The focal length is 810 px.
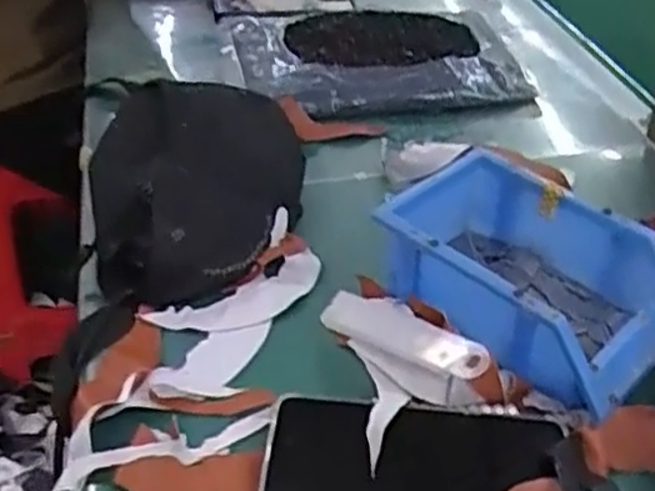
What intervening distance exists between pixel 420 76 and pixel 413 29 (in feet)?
0.354

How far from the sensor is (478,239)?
60.0 centimetres

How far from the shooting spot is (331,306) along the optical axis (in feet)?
1.776

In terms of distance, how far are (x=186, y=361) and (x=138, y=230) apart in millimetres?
103

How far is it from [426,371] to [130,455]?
0.171 metres

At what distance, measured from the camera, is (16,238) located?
1.476 meters

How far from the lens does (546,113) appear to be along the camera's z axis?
2.636ft

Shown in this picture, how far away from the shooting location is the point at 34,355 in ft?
4.725

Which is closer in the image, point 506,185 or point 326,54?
point 506,185

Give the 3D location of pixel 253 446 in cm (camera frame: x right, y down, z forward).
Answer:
(-4.2, 11.5, 46.9)

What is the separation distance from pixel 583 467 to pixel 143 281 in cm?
30.0

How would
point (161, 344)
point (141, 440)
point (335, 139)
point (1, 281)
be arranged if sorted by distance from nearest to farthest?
point (141, 440) → point (161, 344) → point (335, 139) → point (1, 281)

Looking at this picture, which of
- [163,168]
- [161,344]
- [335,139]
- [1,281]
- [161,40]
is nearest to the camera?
[161,344]

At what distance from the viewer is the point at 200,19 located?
103.7 cm

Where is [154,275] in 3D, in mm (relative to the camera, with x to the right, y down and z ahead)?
(-116, 20, 551)

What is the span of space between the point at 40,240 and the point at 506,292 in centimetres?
117.3

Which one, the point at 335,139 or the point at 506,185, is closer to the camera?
the point at 506,185

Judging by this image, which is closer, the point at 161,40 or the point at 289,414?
the point at 289,414

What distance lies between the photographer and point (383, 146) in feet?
2.408

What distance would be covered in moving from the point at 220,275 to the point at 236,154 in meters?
0.111

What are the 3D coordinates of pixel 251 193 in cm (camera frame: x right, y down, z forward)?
(-5.4, -3.8, 58.2)

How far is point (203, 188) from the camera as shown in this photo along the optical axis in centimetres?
56.7

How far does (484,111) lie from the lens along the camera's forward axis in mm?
793
